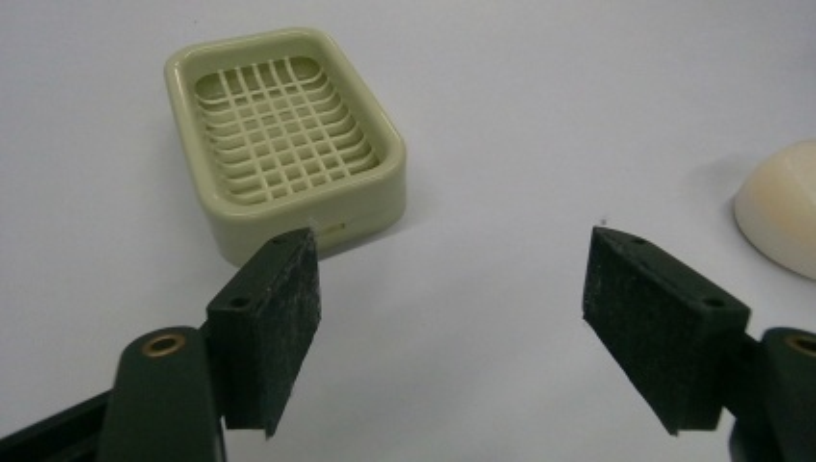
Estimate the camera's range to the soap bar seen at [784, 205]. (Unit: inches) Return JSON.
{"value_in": 7.1}
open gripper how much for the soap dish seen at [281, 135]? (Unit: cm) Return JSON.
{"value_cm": 8.4}
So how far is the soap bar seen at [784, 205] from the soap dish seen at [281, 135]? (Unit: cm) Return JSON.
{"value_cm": 23.0}
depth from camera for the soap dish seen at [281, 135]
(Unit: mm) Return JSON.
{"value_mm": 204}
